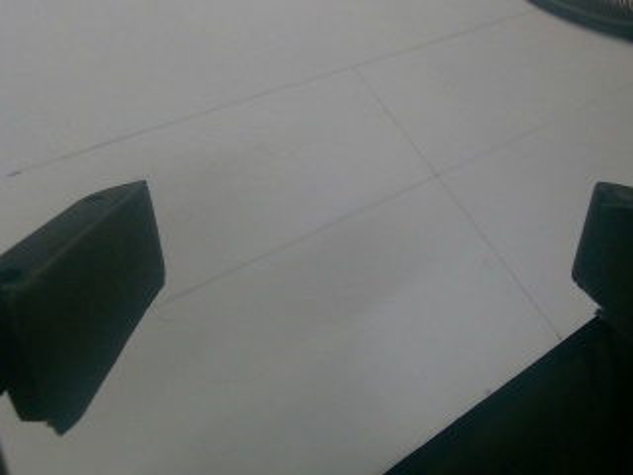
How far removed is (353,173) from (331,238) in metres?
0.04

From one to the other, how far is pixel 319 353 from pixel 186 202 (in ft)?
0.32

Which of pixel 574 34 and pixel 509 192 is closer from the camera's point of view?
pixel 509 192

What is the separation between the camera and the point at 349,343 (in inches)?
7.66

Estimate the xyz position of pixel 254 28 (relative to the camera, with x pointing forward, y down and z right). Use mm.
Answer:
(280, -135, -40)

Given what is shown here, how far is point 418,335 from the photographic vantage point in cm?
20.0

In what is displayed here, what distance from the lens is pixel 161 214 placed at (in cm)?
21.3

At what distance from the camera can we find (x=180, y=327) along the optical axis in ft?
0.62

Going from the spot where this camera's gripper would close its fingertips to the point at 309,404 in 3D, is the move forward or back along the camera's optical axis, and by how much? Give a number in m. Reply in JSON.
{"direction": "forward", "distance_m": 0.074}

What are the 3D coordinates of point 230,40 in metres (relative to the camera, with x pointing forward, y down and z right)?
(0.272, -0.124, -0.054)

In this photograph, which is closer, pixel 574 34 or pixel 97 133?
pixel 97 133

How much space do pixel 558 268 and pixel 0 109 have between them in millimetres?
305

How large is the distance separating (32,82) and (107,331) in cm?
22.5

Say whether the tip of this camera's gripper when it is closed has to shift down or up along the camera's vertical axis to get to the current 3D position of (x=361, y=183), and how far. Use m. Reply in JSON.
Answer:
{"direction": "up", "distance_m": 0.025}

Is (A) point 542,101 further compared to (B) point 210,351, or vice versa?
(A) point 542,101

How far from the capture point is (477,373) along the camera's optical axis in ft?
0.64

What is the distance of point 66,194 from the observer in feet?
0.69

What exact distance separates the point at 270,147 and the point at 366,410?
0.473 feet

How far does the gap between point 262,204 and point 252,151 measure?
0.112 ft

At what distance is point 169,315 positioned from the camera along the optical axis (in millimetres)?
191

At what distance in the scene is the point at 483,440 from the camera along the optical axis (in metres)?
0.18

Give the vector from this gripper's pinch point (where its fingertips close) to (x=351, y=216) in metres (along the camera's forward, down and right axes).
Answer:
(0.118, -0.006, 0.008)

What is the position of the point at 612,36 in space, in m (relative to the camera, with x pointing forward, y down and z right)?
(0.323, -0.158, 0.233)

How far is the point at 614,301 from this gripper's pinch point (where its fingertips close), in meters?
0.06

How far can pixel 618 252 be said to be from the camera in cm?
7.4

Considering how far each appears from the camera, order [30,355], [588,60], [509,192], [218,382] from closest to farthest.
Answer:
[30,355] < [218,382] < [509,192] < [588,60]

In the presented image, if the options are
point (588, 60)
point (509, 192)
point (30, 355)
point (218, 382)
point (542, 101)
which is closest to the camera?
point (30, 355)
